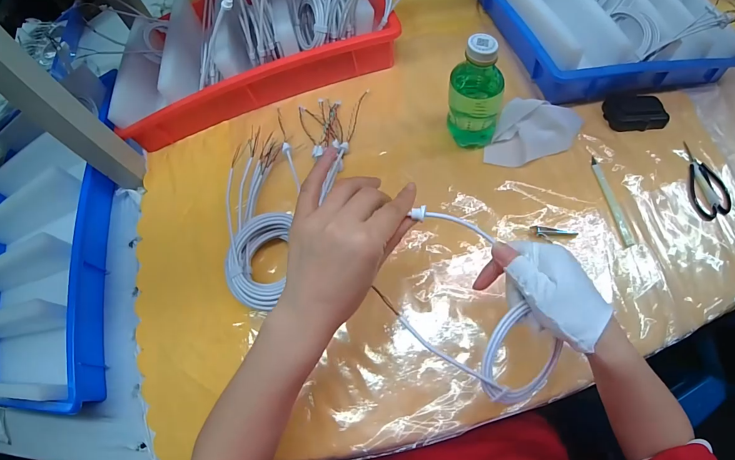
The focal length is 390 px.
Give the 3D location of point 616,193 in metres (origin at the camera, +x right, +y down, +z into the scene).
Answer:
(0.303, -0.048, 0.401)

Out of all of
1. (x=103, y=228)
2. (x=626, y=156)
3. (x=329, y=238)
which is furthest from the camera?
(x=103, y=228)

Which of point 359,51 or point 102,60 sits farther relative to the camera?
point 102,60

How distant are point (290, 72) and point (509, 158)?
11.90 inches

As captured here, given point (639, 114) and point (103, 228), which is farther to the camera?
point (103, 228)

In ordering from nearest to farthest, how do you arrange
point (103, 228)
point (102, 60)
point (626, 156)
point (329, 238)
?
point (329, 238)
point (626, 156)
point (103, 228)
point (102, 60)

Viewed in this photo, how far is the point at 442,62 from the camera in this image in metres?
0.509

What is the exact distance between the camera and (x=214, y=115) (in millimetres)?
506

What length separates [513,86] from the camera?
486 millimetres

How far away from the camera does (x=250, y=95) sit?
1.613ft

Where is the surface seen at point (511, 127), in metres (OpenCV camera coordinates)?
(0.173, -0.125, 0.434)

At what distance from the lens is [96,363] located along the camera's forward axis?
0.405 meters

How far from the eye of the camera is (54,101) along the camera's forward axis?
32.7cm

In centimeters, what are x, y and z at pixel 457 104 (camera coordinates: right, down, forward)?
(9.8, -13.8, 40.3)

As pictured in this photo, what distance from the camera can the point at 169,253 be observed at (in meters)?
0.458

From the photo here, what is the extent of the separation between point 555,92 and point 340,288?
38.8 centimetres

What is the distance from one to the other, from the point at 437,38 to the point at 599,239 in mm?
371

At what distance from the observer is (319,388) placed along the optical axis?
1.251 ft

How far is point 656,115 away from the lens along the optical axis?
422 mm

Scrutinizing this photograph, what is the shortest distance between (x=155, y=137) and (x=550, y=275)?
54.8 centimetres

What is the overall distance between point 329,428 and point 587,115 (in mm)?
500

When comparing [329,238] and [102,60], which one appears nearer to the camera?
[329,238]

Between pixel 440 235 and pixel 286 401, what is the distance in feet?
0.791
